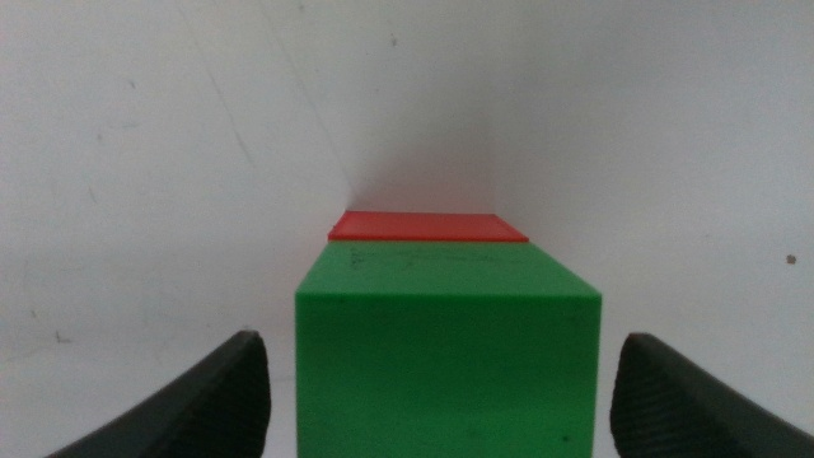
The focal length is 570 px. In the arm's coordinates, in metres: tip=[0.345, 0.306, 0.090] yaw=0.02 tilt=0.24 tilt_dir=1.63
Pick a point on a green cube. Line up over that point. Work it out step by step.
Green cube: pixel (448, 328)
Where the gripper would land: (439, 381)
Error right in the image ≈ 0.000 m
Error up in the image ≈ 0.018 m
Image right, in the arm's axes = (cos(yaw), sin(yaw)) = (cos(0.02), sin(0.02)) = (1.000, 0.020)
Image up, in the arm's axes = (-sin(yaw), cos(yaw)) = (-0.020, 1.000)
Move = error right × image right + error up × image up = 0.000 × (1.000, 0.020) + 0.018 × (-0.020, 1.000) = (0.000, 0.018) m
New position = tip + move = (0.345, 0.306) + (0.000, 0.018) = (0.345, 0.324) m
Distance to move = √(0.000² + 0.018²) = 0.018 m
Lined up before the move (within 0.02 m)? 0.018 < 0.02, so yes
